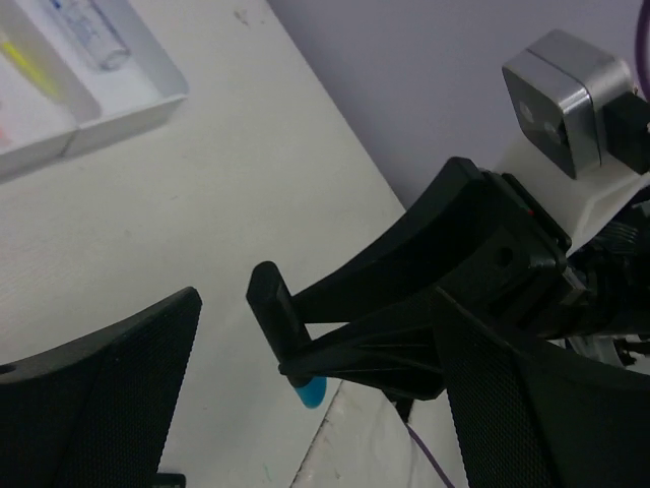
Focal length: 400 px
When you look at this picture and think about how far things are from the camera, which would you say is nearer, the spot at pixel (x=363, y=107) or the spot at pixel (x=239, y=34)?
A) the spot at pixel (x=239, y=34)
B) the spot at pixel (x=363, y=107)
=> A
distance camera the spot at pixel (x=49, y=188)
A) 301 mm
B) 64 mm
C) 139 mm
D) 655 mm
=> A
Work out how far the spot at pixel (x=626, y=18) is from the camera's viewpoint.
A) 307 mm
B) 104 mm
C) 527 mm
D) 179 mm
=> C
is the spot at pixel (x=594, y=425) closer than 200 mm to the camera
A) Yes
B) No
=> A
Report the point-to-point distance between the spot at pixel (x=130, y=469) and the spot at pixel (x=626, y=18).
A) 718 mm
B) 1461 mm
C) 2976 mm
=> A
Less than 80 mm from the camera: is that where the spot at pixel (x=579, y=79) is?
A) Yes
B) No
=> B
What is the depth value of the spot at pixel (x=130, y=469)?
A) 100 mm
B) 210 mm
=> A
